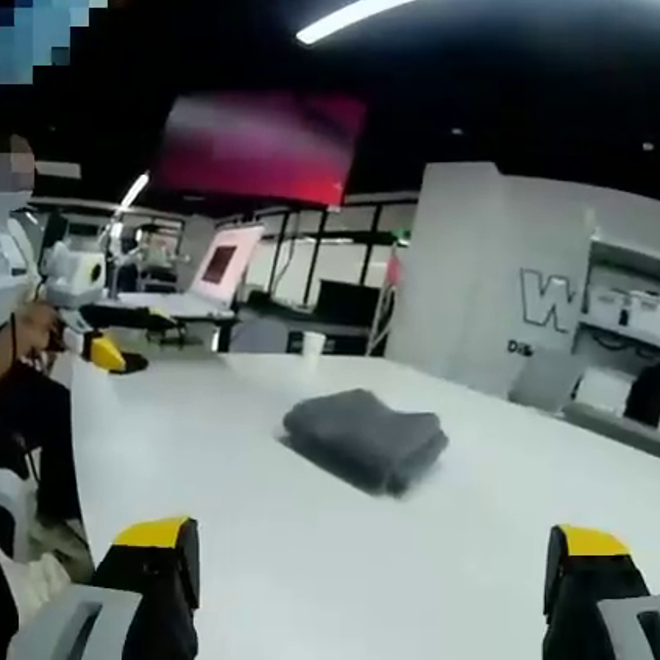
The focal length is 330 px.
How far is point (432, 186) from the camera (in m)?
3.052
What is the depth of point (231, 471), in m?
0.344
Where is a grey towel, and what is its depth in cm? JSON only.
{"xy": [376, 447], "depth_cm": 39.9}
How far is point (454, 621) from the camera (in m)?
0.194
